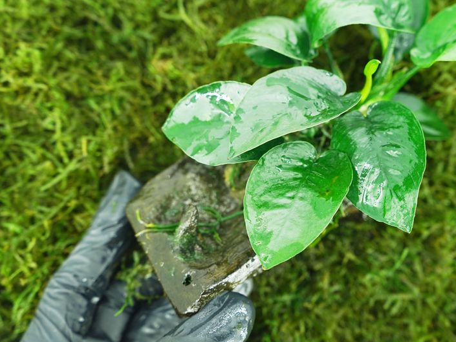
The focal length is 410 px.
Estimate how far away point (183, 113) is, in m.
0.195
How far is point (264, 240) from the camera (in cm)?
16.6
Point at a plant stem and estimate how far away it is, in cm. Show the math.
Location: (387, 88)
Opposite edges: (358, 109), (420, 67)
Size in the image = sqrt((420 - 358)^2 + (109 - 67)^2) = 75 px
Physical size ≈ 4.4 cm
Depth = focal length * physical size / size in the image = 410 * 4.4 / 75 = 24.1 cm
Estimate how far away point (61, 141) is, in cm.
27.7
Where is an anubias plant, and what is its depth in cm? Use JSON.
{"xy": [339, 123], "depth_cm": 20.3}
